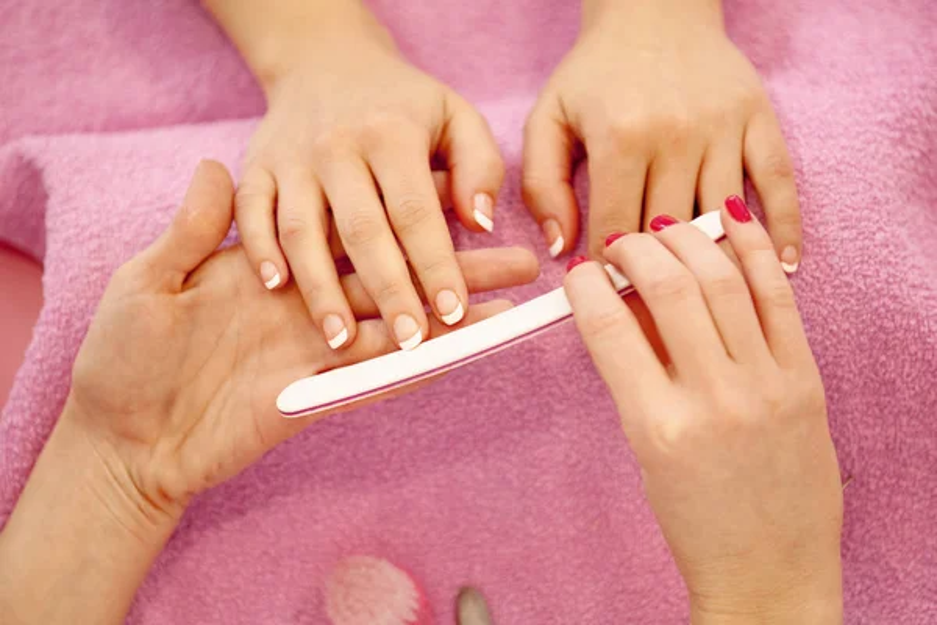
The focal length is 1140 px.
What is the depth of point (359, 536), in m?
0.458
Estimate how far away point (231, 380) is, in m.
0.441
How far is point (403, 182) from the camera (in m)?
0.424
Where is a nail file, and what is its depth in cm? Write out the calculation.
Position in the image: (445, 349)
Edges: (280, 411), (723, 233)
Span in the image = √((723 - 280)² + (411 - 233)²) = 477 px
Real span ≈ 17.0 cm
Depth = focal length × real span / span in the image = 1140 × 17.0 / 477 = 40.6 cm
